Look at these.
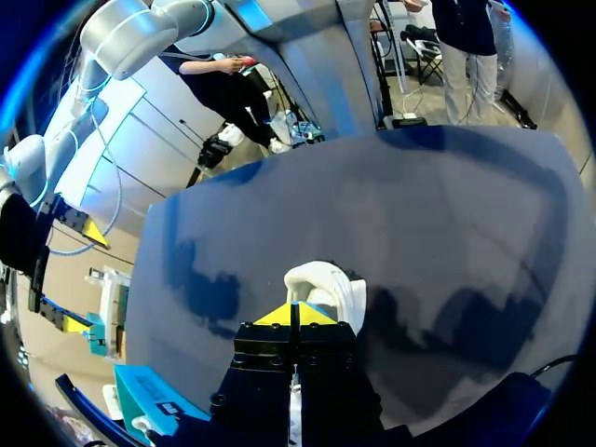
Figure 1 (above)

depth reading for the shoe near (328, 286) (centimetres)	17.6
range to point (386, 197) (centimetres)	30.0
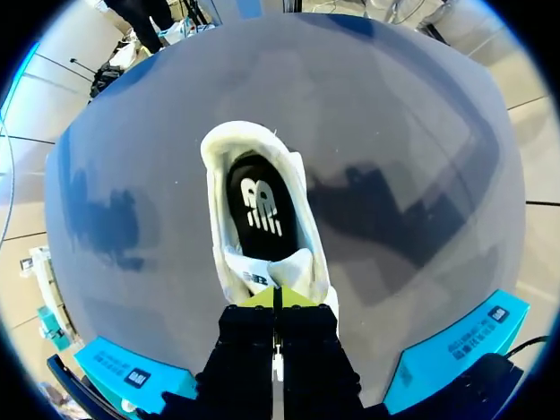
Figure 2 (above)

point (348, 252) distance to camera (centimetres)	21.7
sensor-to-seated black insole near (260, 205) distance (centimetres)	17.9
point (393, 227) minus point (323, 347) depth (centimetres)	15.3
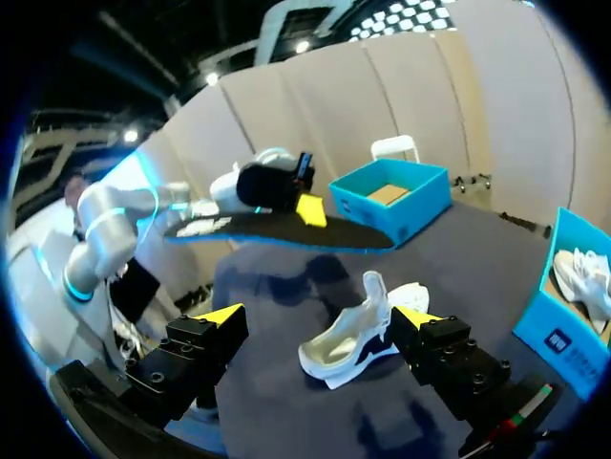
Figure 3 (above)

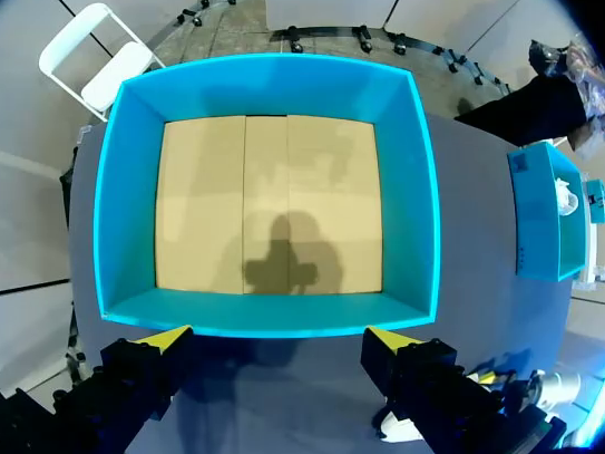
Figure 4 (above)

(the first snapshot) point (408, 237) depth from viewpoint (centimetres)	26.1
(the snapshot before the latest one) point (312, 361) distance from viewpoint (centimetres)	27.8
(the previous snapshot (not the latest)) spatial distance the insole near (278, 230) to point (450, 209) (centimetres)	65.4
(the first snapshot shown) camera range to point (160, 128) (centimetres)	164.5
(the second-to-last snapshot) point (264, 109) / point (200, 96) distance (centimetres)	61.5
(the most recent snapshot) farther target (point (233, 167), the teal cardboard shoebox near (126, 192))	point (233, 167)
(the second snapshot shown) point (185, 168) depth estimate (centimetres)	22.6
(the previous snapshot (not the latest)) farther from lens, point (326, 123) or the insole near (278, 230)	point (326, 123)
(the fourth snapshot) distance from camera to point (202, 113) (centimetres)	31.9
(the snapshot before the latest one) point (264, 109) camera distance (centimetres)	143.7
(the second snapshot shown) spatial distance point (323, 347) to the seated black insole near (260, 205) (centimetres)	13.8
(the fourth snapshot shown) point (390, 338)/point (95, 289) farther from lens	point (95, 289)
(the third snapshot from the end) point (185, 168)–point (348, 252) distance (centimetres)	23.5
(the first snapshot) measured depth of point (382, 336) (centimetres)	22.2
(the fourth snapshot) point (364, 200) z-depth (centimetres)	35.4
